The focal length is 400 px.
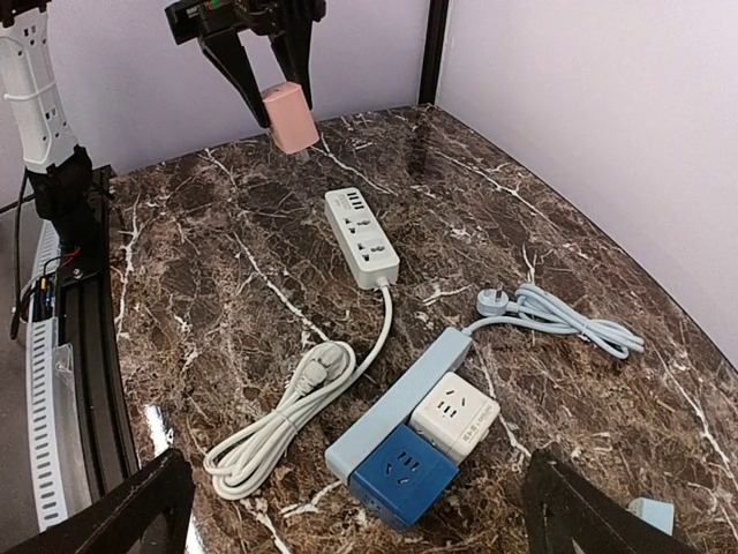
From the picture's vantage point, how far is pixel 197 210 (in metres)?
0.55

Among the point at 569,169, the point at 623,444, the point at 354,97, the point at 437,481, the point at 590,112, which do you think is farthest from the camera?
the point at 354,97

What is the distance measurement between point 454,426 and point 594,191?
20.15 inches

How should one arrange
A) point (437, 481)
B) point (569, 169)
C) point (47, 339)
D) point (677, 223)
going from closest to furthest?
point (437, 481) < point (47, 339) < point (677, 223) < point (569, 169)

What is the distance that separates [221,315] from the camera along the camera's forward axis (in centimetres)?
42.3

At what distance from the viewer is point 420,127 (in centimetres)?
75.3

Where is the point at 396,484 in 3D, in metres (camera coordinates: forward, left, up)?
(0.256, -0.027, -0.147)

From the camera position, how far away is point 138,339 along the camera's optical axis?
1.286ft

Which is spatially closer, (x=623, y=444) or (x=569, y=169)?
(x=623, y=444)

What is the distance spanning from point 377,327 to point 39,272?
48.2 cm

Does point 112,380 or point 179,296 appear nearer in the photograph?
point 112,380

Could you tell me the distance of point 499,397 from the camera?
36.9 centimetres

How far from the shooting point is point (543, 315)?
0.42 m

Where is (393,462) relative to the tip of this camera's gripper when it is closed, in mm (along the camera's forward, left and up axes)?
(174, -26, -83)

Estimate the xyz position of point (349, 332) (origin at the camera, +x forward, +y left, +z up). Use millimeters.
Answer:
(417, 8, -58)

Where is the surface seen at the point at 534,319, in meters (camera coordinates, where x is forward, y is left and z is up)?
(0.431, -0.207, -0.048)

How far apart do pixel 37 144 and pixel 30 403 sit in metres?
0.29

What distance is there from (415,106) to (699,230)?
0.63m

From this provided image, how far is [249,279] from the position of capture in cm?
46.0

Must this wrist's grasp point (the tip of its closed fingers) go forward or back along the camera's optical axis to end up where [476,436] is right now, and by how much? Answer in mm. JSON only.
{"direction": "forward", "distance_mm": 191}

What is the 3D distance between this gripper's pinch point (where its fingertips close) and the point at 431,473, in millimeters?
199

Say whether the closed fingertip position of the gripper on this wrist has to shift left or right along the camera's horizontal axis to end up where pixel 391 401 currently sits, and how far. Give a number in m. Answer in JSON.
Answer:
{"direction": "right", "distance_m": 0.027}

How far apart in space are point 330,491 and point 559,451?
223 mm

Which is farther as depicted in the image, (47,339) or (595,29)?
(595,29)

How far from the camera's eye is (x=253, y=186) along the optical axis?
59.0 cm

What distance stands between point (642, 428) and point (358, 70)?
31.84 inches

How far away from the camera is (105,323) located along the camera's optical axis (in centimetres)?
40.2
